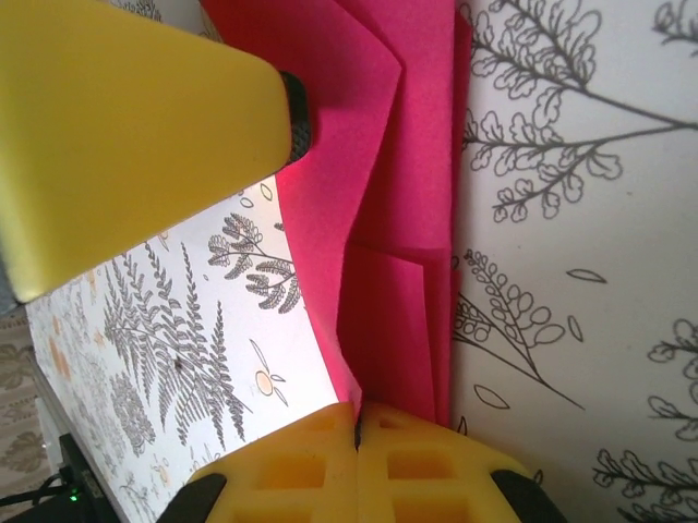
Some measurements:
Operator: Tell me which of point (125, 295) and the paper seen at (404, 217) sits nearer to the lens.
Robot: the paper seen at (404, 217)
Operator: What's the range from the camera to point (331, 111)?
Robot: 8 centimetres
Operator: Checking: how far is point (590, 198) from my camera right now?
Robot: 6 centimetres
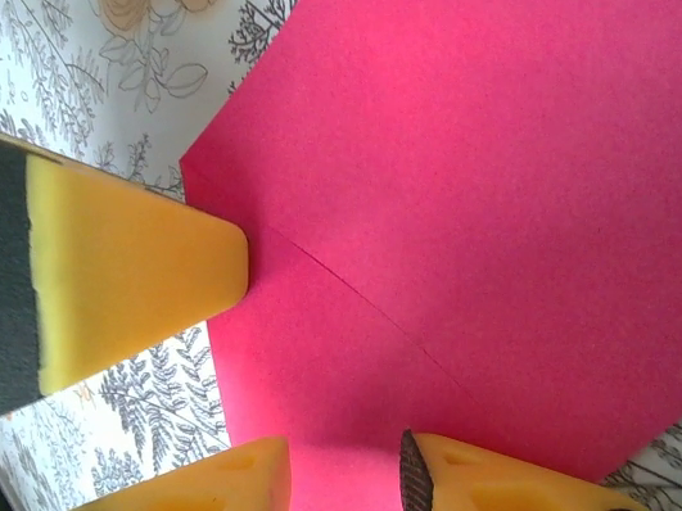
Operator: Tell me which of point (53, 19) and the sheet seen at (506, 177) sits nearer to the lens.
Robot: the sheet seen at (506, 177)
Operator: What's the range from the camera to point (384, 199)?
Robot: 9 centimetres
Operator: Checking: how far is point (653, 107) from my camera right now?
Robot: 6 centimetres
